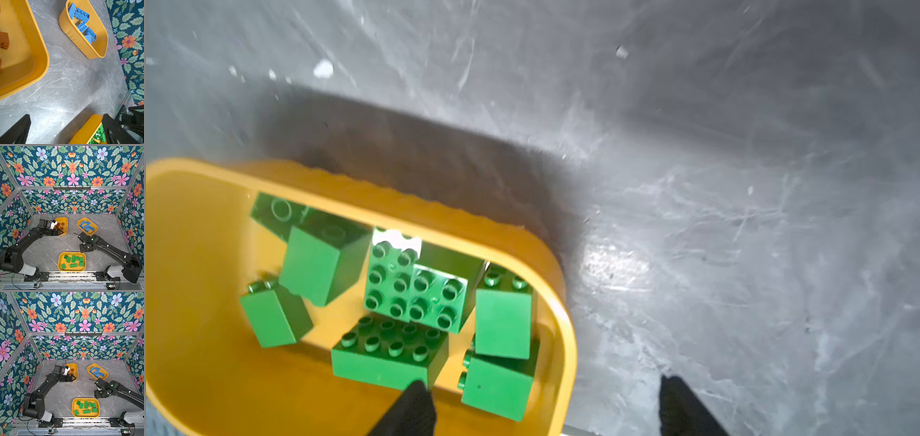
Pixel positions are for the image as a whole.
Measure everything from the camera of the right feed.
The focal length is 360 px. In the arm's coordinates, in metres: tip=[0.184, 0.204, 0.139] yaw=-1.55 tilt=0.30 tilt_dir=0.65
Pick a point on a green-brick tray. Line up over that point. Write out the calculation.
Green-brick tray: pixel (170, 177)
Spot straight below the gripper: (575, 229)
Error right in the picture ~ -0.198 m
Error up in the picture ~ 0.037 m
Picture right, in the arm's axes = (cos(yaw), sin(yaw)) = (cos(-1.55), sin(-1.55)) = (0.021, -1.000)
Picture up, in the arm's axes = (-sin(yaw), cos(yaw)) = (1.000, 0.021)
Move = error right * picture right + error up * picture up = -0.198 * (0.021, -1.000) + 0.037 * (1.000, 0.021) = (0.033, 0.199) m
Target = tip + move = (0.184, 0.204) + (0.033, 0.199) = (0.217, 0.403) m
Distance to move = sqrt(0.033**2 + 0.199**2) = 0.202 m
Lined up to begin with (within 0.02 m)? 0.202 >= 0.02, so no
